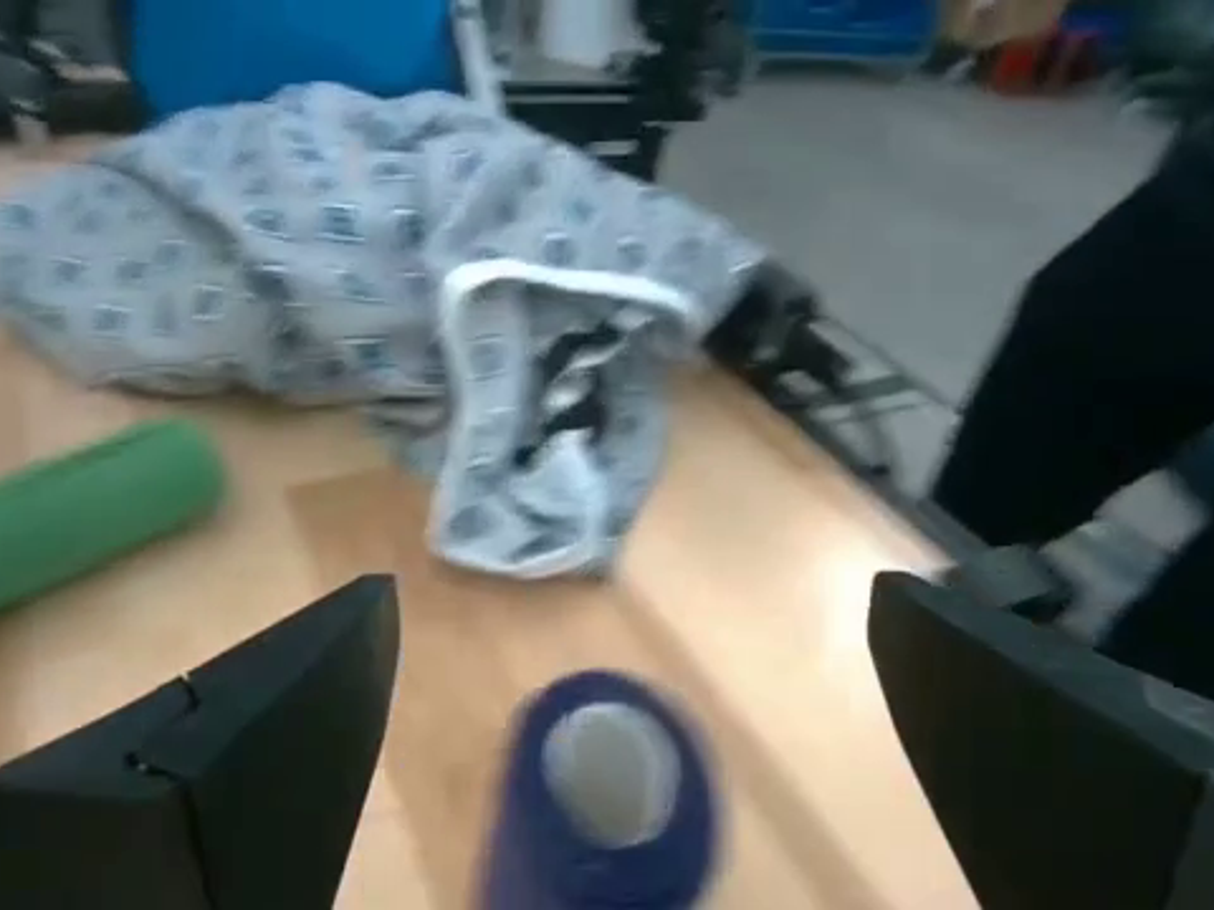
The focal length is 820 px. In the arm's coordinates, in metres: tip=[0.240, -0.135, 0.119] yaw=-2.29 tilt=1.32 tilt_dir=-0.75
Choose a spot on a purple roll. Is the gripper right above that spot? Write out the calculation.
Purple roll: at (600, 789)
Where the gripper would land: (619, 741)
Gap right in the picture ≈ -0.003 m
Gap up in the picture ≈ -0.008 m
Picture right, in the arm's axes = (cos(yaw), sin(yaw)) = (cos(-2.29), sin(-2.29)) = (-0.659, -0.752)
Picture up, in the arm's axes = (-sin(yaw), cos(yaw)) = (0.752, -0.659)
Move = gap right × picture right + gap up × picture up = -0.003 × (-0.659, -0.752) + (-0.008) × (0.752, -0.659) = (-0.004, 0.008) m
Goal = tip + move = (0.240, -0.135) + (-0.004, 0.008) = (0.236, -0.127) m
Distance to move = √((-0.004)² + 0.008²) = 0.009 m
Lined up (within 0.02 m)? 0.009 < 0.02, so yes
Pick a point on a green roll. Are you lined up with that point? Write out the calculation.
Green roll: at (31, 529)
Where the gripper would land: (619, 741)
Gap right in the picture ≈ -0.167 m
Gap up in the picture ≈ 0.113 m
Picture right, in the arm's axes = (cos(yaw), sin(yaw)) = (cos(-2.29), sin(-2.29)) = (-0.659, -0.752)
Picture up, in the arm's axes = (-sin(yaw), cos(yaw)) = (0.752, -0.659)
Move = gap right × picture right + gap up × picture up = -0.167 × (-0.659, -0.752) + 0.113 × (0.752, -0.659) = (0.195, 0.051) m
Goal = tip + move = (0.240, -0.135) + (0.195, 0.051) = (0.435, -0.084) m
Distance to move = √(0.195² + 0.051²) = 0.202 m
Lined up (within 0.02 m)? 0.202 ≥ 0.02, so no
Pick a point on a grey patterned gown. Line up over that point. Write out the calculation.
Grey patterned gown: at (365, 289)
Where the gripper would land: (619, 741)
Gap right in the picture ≈ -0.085 m
Gap up in the picture ≈ 0.218 m
Picture right, in the arm's axes = (cos(yaw), sin(yaw)) = (cos(-2.29), sin(-2.29)) = (-0.659, -0.752)
Picture up, in the arm's axes = (-sin(yaw), cos(yaw)) = (0.752, -0.659)
Move = gap right × picture right + gap up × picture up = -0.085 × (-0.659, -0.752) + 0.218 × (0.752, -0.659) = (0.220, -0.080) m
Goal = tip + move = (0.240, -0.135) + (0.220, -0.080) = (0.460, -0.215) m
Distance to move = √(0.220² + (-0.080)²) = 0.234 m
Lined up to begin with (within 0.02 m)? 0.234 ≥ 0.02, so no
